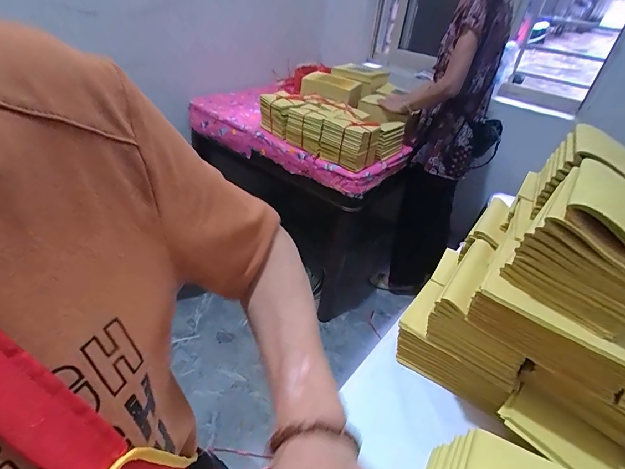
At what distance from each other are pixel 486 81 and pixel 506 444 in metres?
1.368

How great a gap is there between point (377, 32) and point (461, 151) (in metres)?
1.302

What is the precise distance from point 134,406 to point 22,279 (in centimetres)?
8.3

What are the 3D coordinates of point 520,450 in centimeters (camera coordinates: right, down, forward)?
(21.6, 22.5, 36.5)

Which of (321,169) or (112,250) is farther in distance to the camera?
(321,169)

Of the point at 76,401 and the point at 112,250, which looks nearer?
the point at 76,401

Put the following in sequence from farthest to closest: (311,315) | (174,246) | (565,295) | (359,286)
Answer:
(359,286)
(565,295)
(311,315)
(174,246)

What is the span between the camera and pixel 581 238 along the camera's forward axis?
33.0 cm

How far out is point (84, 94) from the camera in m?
0.169

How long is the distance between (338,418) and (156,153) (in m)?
0.207

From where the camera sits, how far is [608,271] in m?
0.328

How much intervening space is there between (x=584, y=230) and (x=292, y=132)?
1.185m

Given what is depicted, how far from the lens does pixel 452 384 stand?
507 millimetres

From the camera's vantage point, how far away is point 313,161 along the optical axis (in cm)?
134.9

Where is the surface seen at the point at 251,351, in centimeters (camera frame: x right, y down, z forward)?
(-27.1, 51.6, 155.4)

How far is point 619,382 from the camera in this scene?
354 mm

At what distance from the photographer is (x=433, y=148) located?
4.619 feet

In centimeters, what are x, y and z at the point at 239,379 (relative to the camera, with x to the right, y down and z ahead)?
(-30.3, 60.2, 146.0)

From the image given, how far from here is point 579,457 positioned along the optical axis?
0.396m

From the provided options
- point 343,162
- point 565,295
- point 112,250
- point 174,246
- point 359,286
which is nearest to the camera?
point 112,250

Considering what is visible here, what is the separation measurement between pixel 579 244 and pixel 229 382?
1409mm

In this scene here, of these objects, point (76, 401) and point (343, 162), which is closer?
point (76, 401)

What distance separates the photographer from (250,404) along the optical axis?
137.3 cm
